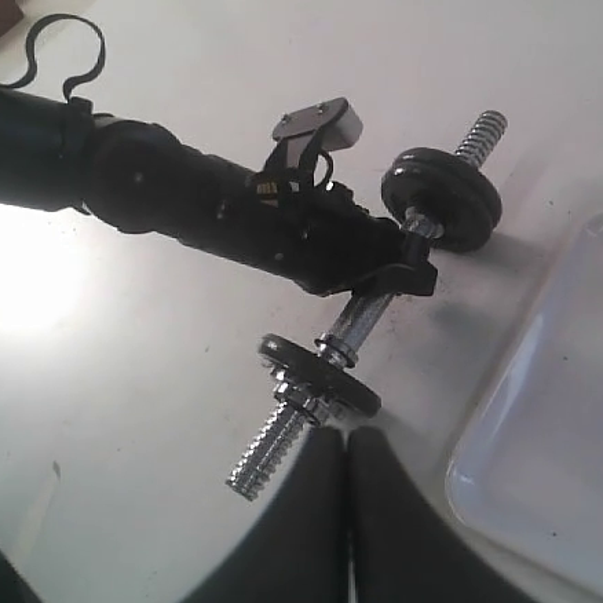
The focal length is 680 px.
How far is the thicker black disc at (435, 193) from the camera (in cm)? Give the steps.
Physical size ≈ 8.4 cm
Edge pixels: (392, 163), (492, 232)
Size in the image = √((492 − 392)² + (232 − 163)²) = 121 px
Depth = focal length × physical size ÷ size in the image = 680 × 8.4 ÷ 121 = 47.2 cm
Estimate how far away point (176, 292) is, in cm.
61.3
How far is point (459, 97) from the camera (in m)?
0.661
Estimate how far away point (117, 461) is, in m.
0.515
